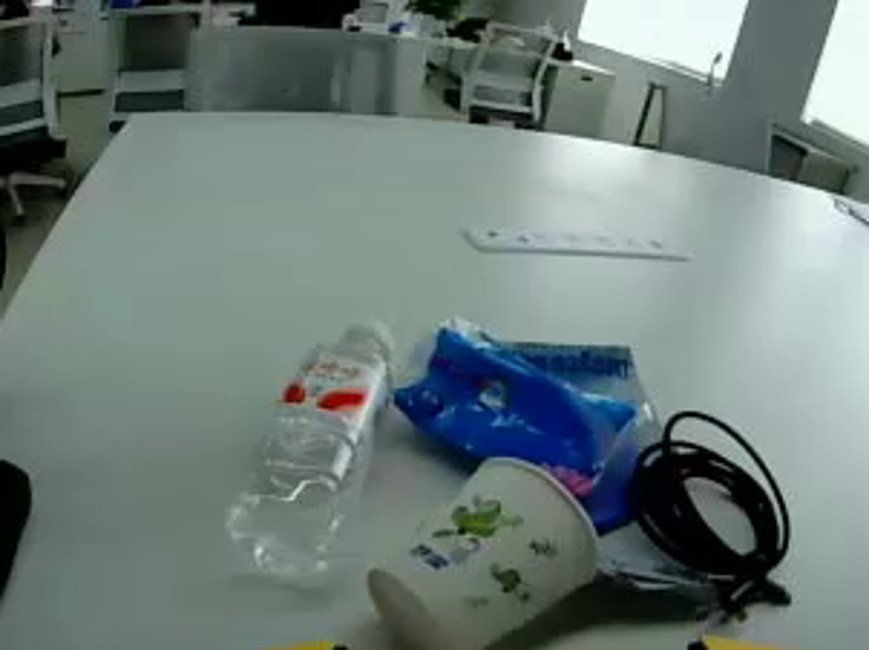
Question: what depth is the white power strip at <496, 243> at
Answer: Depth: 24.5 in.

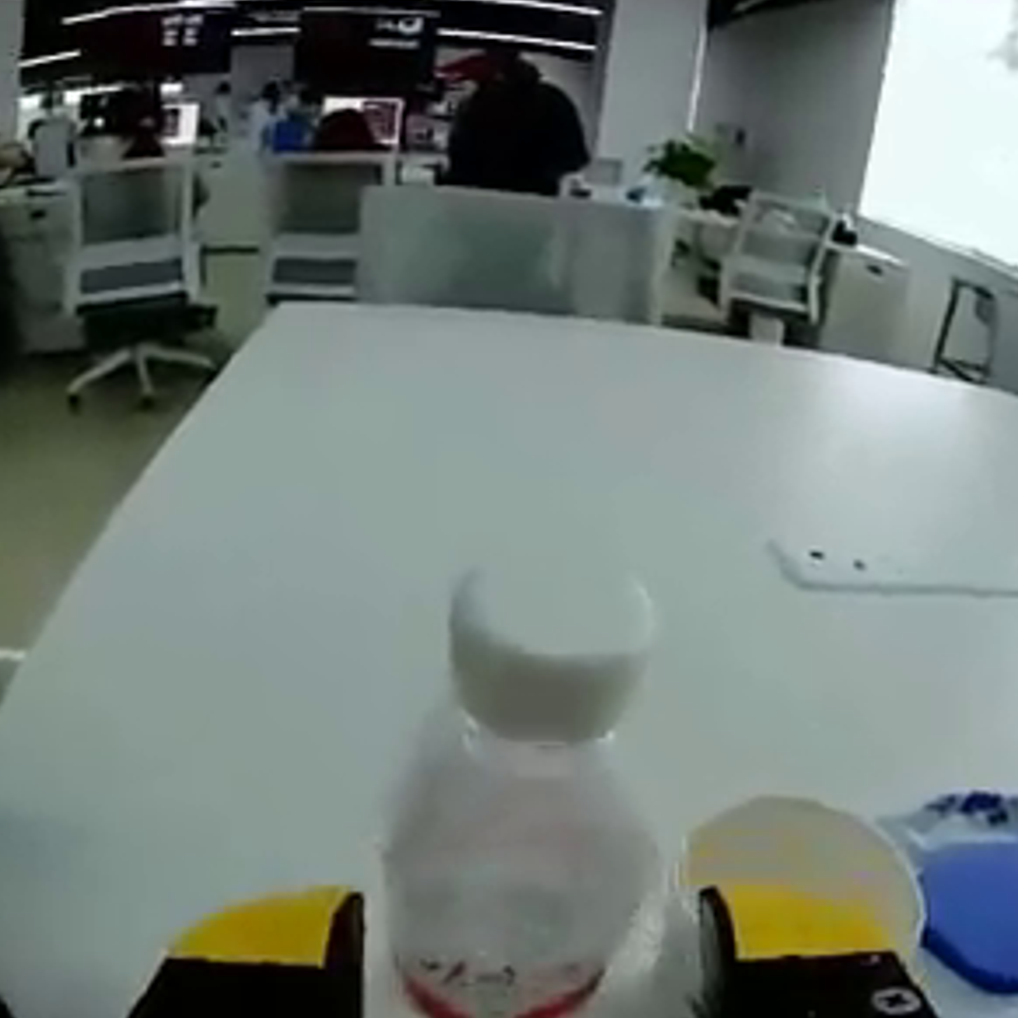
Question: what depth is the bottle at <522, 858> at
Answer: Depth: 4.8 in.

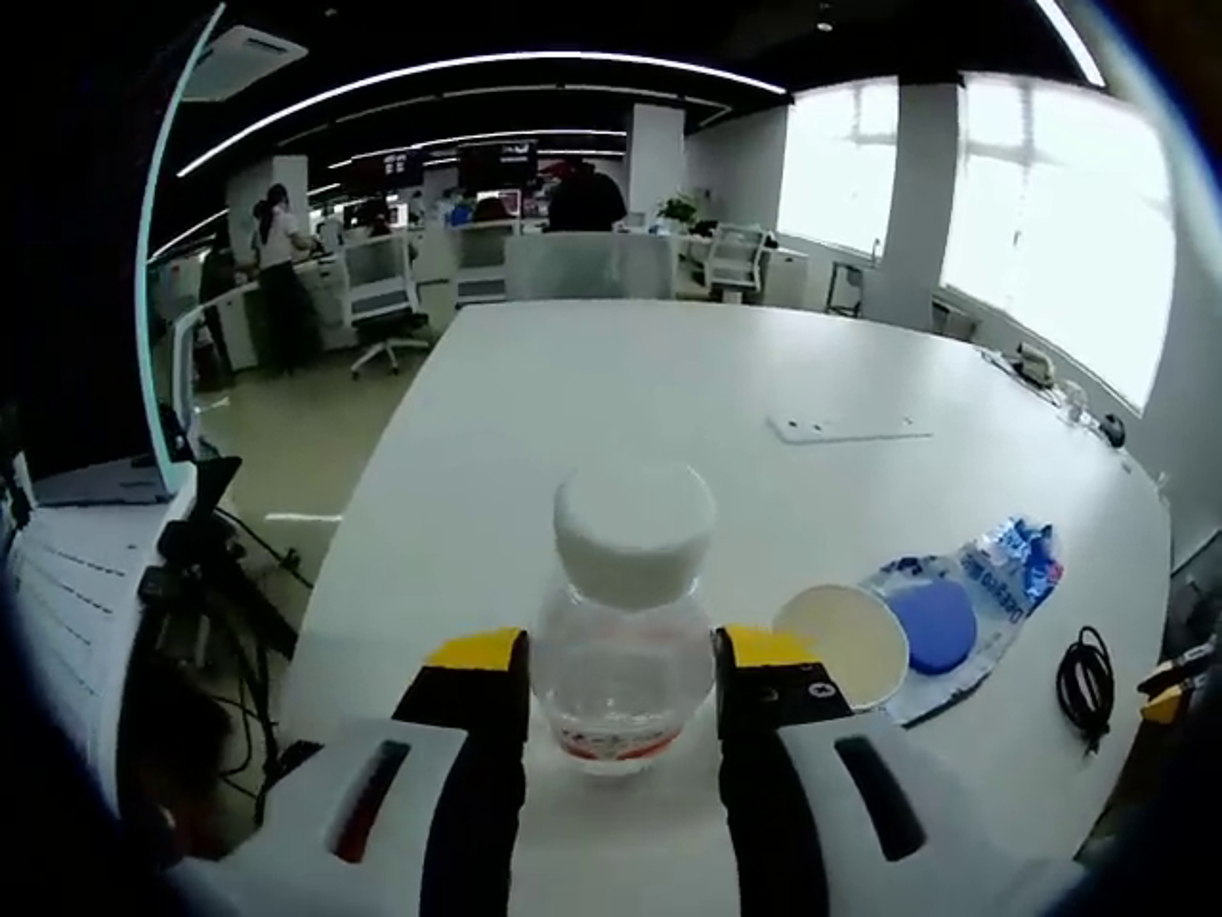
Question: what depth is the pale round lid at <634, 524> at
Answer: Depth: 2.7 in.

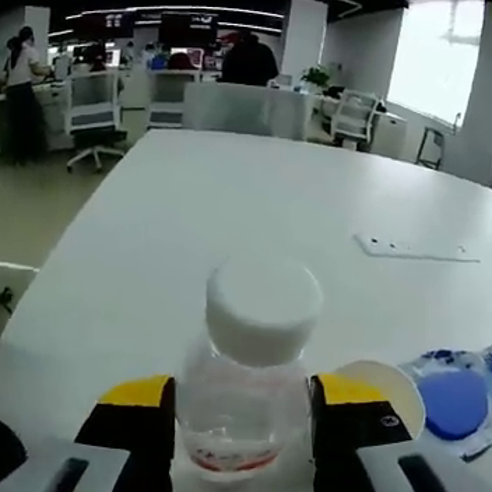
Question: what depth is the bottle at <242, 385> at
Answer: Depth: 3.1 in.

